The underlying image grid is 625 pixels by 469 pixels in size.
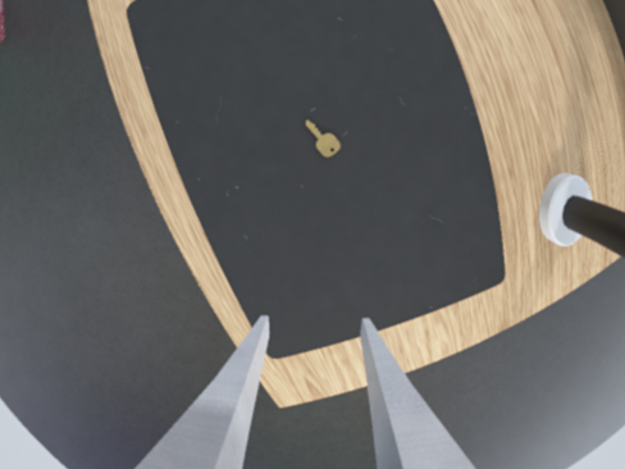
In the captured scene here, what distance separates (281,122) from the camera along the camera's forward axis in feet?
0.877

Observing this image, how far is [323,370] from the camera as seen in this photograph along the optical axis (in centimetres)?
35.5

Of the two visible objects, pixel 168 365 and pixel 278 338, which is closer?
pixel 278 338

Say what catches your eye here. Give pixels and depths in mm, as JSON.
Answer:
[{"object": "key", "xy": [324, 141], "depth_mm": 269}]

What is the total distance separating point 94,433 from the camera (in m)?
1.610

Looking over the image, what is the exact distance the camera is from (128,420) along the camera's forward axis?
4.850ft

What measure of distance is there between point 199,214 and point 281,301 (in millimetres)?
130

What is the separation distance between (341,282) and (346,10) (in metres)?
0.283

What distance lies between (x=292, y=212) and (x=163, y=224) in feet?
3.124

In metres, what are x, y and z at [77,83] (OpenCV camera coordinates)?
(-1.008, -0.655, 0.877)

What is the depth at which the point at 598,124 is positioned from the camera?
0.248 meters

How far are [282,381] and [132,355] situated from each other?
4.469ft

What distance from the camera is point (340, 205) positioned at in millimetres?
290

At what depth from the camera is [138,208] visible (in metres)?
1.041

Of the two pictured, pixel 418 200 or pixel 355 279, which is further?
pixel 355 279

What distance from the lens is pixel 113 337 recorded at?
1.246 meters

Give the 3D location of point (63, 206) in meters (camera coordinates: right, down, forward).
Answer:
(-1.164, -0.134, 1.041)
